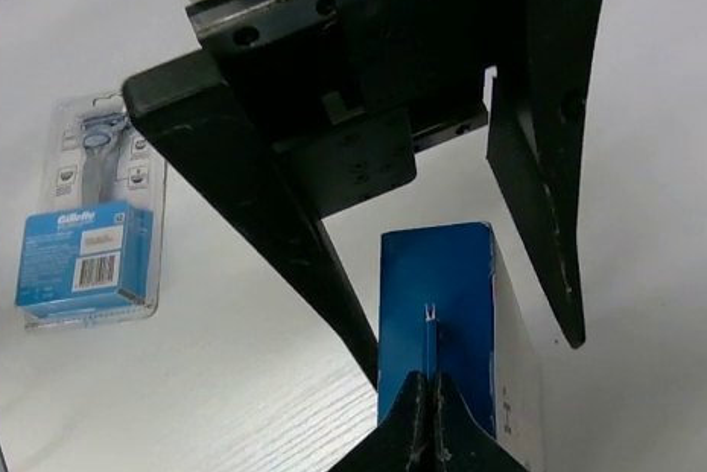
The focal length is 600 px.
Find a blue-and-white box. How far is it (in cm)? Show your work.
Pixel: (85, 253)
Edge pixels: (19, 265), (150, 252)
Size in the image = sqrt((150 - 19)^2 + (265 - 252)^2) = 132 px
Physical size: about 8.9 cm
Distance = focal length * physical size / size in the image = 600 * 8.9 / 132 = 40.5 cm
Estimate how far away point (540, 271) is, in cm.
20.4
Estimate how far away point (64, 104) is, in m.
0.475
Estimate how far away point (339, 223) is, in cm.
40.0
